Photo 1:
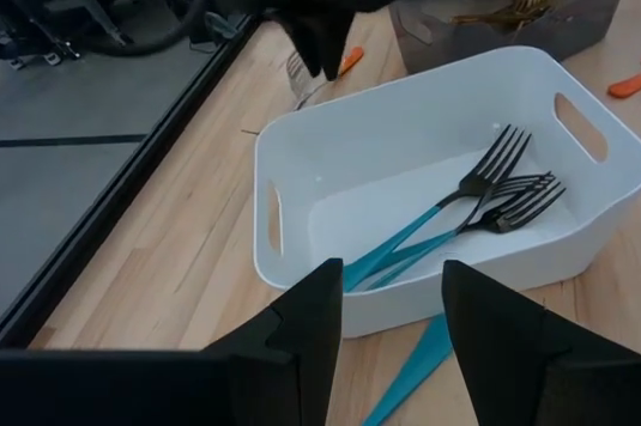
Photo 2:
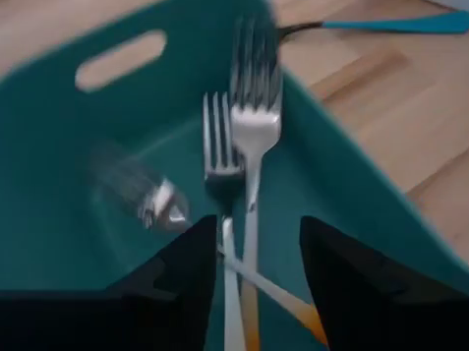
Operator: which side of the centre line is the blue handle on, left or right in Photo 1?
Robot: right
